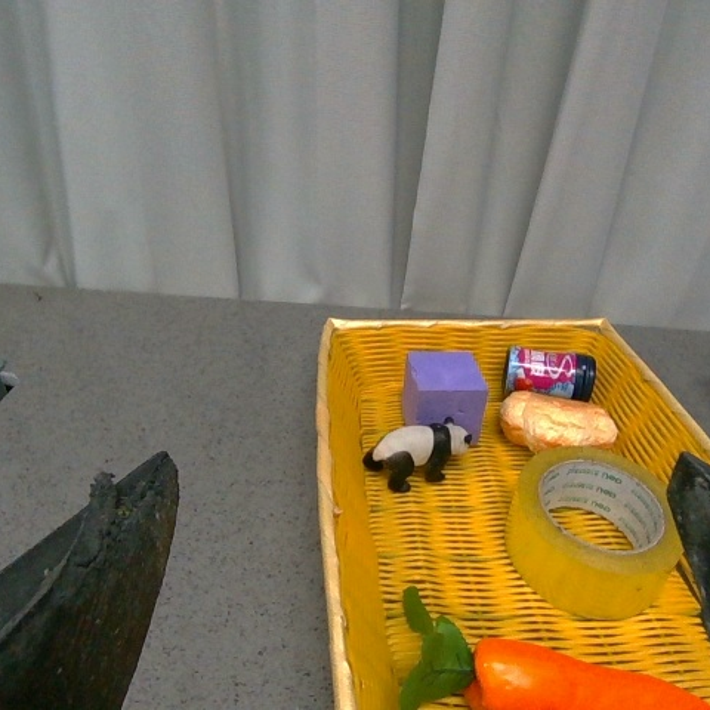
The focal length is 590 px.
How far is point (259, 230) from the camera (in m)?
0.690
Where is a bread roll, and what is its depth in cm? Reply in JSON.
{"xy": [539, 422], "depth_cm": 47.4}
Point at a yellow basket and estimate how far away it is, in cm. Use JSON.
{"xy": [434, 539], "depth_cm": 43.1}
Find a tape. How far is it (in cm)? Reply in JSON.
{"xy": [582, 577], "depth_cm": 36.3}
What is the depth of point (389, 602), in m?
0.382
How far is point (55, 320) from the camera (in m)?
0.685
